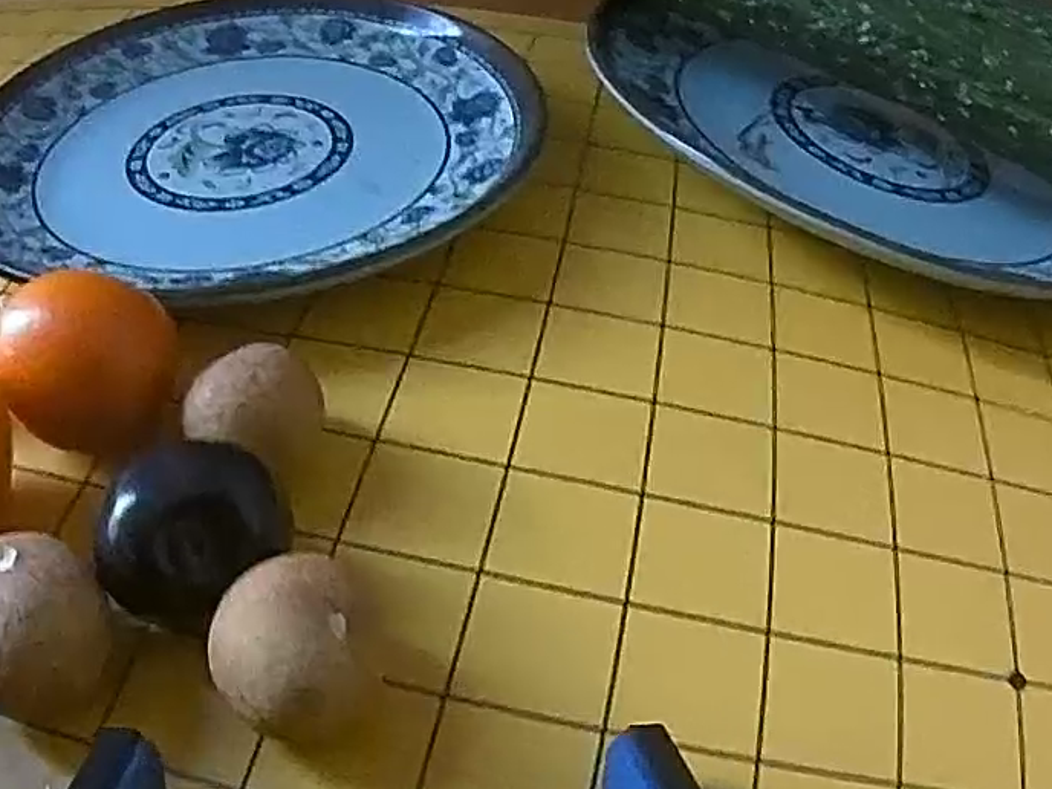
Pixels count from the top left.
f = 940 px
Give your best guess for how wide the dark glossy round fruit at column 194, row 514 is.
~2.8 cm
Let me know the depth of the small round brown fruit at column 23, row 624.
~11.7 cm
